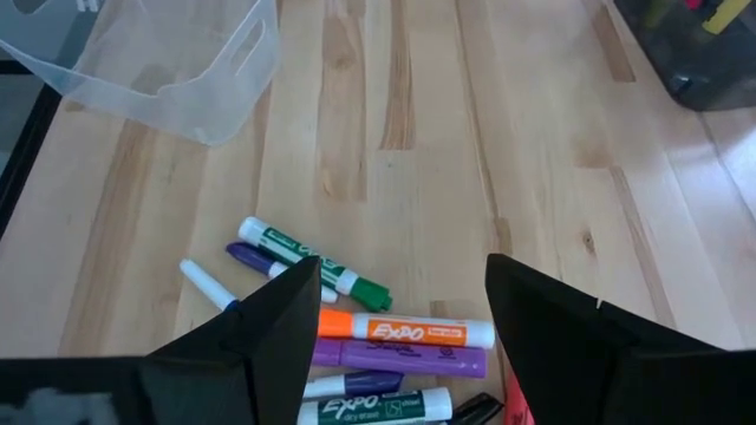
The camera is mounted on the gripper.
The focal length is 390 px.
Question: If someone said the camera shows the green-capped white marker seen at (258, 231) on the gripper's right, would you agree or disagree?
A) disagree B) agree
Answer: A) disagree

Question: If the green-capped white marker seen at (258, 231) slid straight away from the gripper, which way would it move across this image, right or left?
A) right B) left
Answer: B) left

